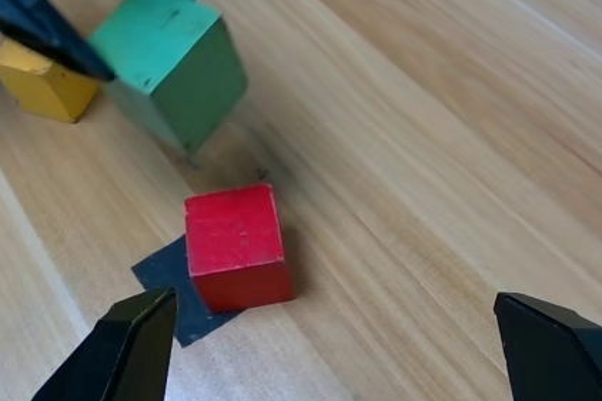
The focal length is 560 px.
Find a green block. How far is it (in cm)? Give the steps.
Location: (164, 43)
Endpoints: (115, 11), (227, 113)
Apparent span = sqrt((227 - 115)^2 + (113 - 11)^2) = 151 px
Actual span ≈ 5.7 cm
Distance = focal length * actual span / apparent span = 560 * 5.7 / 151 = 21.1 cm
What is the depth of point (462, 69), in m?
0.31
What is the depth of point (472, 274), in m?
0.25
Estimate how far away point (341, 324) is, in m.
0.25
